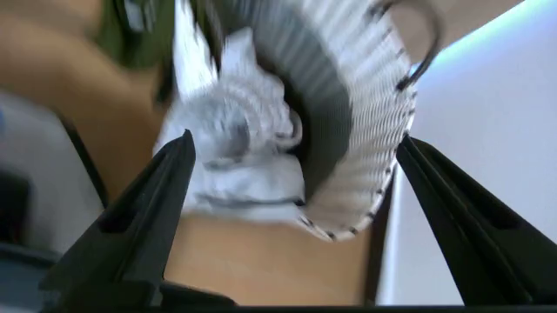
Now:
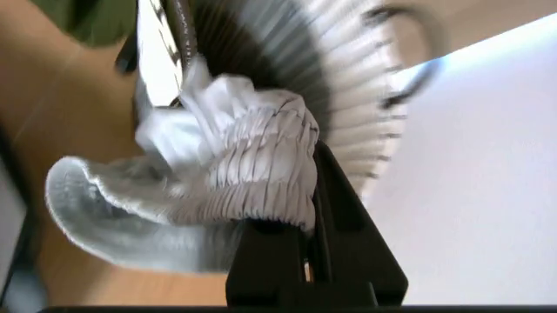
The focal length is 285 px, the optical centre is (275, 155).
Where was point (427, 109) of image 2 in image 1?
[442, 99]
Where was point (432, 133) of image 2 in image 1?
[452, 120]
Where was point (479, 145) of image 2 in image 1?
[501, 121]
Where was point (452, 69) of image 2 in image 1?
[457, 57]
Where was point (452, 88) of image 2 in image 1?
[461, 75]
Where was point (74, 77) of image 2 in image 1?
[120, 123]
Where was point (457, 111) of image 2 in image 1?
[471, 95]
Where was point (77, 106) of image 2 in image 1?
[124, 147]
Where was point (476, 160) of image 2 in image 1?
[502, 136]
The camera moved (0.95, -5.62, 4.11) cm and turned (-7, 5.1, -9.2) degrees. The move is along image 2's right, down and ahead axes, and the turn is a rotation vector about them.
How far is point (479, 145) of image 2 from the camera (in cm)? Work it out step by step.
Same point in image 1: (501, 121)
Lens distortion: small
Without the rotation = (501, 121) rotated by (7, -5.1, 9.2) degrees = (470, 122)
Shift in y = 122 - 145 = -23 px
Pixels from centre = 122 - 155 = -33 px
Depth = (focal length * move down - pixels from centre * move ahead) / shift = (285 * (-5.62) - (-33) * 4.11) / (-23) = (-1601.7 - (-135.63)) / (-23) = -1466.07 / (-23) = 63.7 cm
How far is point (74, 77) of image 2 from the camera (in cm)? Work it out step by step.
Same point in image 1: (120, 123)
Lens distortion: small
Without the rotation = (120, 123) rotated by (7, -5.1, 9.2) degrees = (91, 56)
Shift in y = 56 - 77 = -21 px
Pixels from centre = 56 - 155 = -99 px
Depth = (focal length * move down - pixels from centre * move ahead) / shift = (285 * (-5.62) - (-99) * 4.11) / (-21) = (-1601.7 - (-406.89)) / (-21) = -1194.81 / (-21) = 56.9 cm
